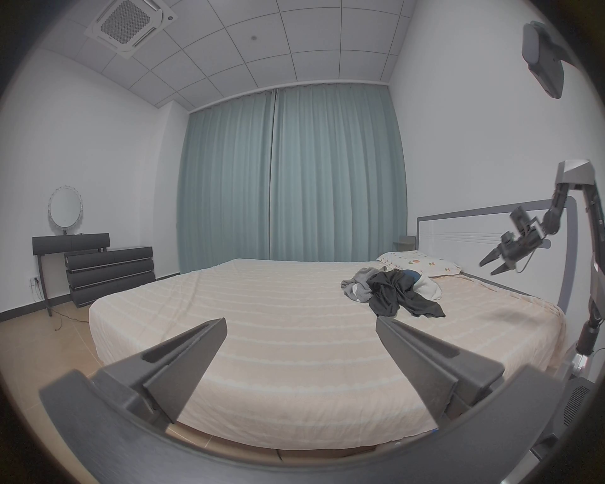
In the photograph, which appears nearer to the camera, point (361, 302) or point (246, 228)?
point (361, 302)

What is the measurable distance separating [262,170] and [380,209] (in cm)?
154.2

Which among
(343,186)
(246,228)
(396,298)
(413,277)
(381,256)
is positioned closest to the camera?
(396,298)

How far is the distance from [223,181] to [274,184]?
2.540ft

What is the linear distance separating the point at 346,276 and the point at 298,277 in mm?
319

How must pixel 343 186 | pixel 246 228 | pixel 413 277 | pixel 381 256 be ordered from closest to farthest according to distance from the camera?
1. pixel 413 277
2. pixel 381 256
3. pixel 343 186
4. pixel 246 228

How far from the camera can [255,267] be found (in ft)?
4.300

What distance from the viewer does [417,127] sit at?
1.284 meters

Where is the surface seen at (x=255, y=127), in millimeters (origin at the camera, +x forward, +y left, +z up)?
(1948, 654, 1600)

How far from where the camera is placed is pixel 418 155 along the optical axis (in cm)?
137.5

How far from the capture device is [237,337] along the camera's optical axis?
1.339 feet

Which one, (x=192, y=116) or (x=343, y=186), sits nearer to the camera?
(x=343, y=186)

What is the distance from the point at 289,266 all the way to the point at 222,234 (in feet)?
4.015

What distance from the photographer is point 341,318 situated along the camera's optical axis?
52.8cm

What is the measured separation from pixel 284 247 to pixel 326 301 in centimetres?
135.1

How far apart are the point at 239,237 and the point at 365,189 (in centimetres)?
168.4

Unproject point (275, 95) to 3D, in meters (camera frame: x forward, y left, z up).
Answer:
(1.893, 0.388, 2.155)

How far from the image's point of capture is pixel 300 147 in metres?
1.882

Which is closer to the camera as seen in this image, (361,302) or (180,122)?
(361,302)

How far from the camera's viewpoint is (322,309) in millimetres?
598

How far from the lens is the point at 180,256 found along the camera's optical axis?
225.0 cm

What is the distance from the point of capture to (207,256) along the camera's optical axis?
2156mm

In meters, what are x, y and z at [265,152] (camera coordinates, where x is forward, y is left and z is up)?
(1.945, 0.483, 1.157)
